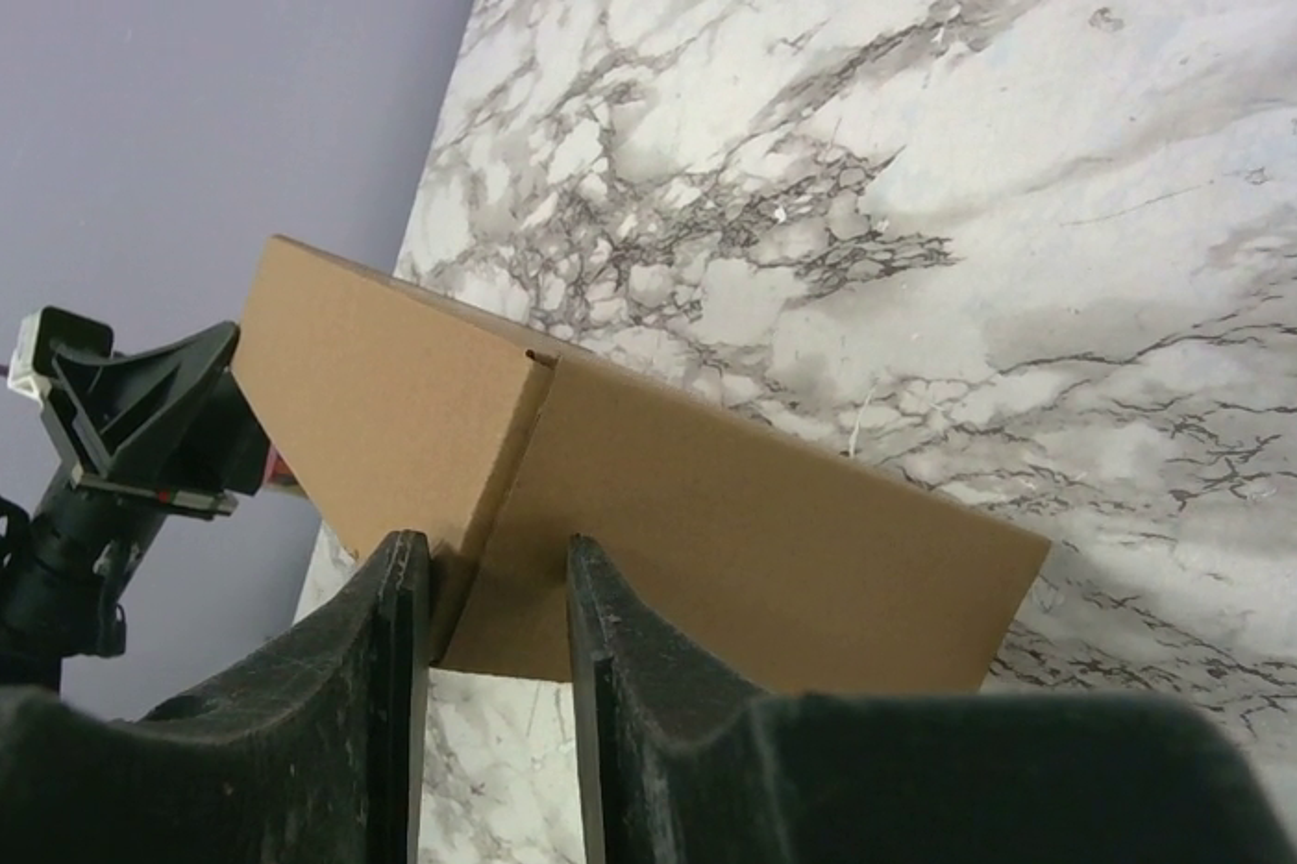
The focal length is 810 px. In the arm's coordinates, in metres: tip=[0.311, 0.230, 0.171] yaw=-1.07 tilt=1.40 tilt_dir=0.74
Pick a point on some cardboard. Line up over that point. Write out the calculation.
Cardboard: at (461, 430)
Where the gripper would land: (972, 637)
Gap right in the image: about 0.006 m (as if seen from straight overhead; perspective puts the point's pixel left of the landing spot)
Gap up in the image: about 0.019 m
Image right, in the arm's axes = (cos(yaw), sin(yaw)) = (cos(-1.07), sin(-1.07)) = (0.480, -0.877)
Image up, in the arm's axes = (-sin(yaw), cos(yaw)) = (0.877, 0.480)
Move = gap right * image right + gap up * image up = 0.006 * (0.480, -0.877) + 0.019 * (0.877, 0.480) = (0.020, 0.004) m
Target = tip + move = (0.311, 0.230) + (0.020, 0.004) = (0.331, 0.234) m
Length of the move = sqrt(0.020^2 + 0.004^2) = 0.02040 m
Lined up before moving (within 0.02 m)? 0.02040 >= 0.02, so no
